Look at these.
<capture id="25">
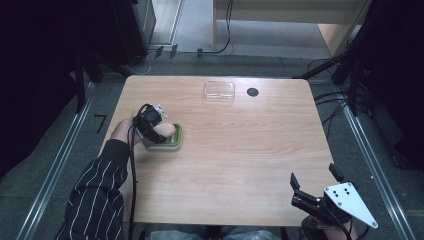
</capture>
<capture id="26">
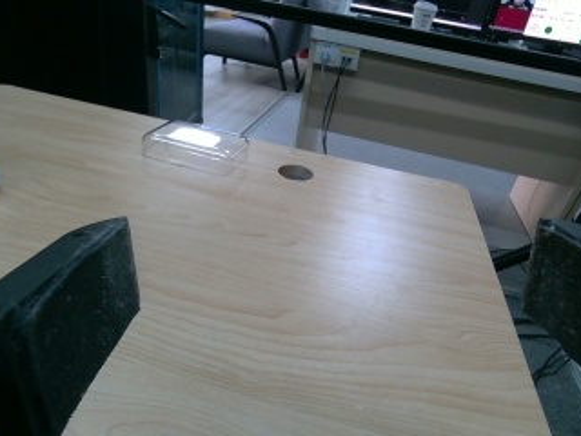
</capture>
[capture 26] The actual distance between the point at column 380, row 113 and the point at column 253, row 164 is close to eighty-three centimetres.
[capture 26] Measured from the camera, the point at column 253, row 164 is fifty-six centimetres away.
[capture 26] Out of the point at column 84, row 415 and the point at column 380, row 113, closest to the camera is the point at column 84, row 415.
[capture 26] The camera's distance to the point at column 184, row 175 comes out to fifty-one centimetres.
